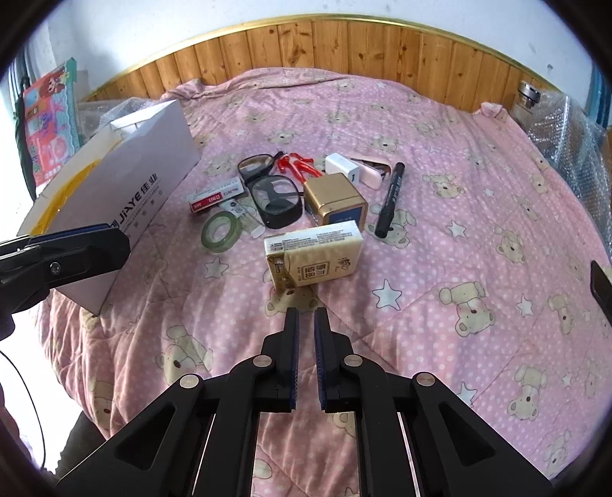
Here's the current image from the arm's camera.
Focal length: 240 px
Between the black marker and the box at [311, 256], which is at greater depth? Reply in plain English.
The black marker, it's more distant.
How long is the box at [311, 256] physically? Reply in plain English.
I'd say 7.4 cm.
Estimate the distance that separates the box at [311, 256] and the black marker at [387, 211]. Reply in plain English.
Close to 12.4 cm.
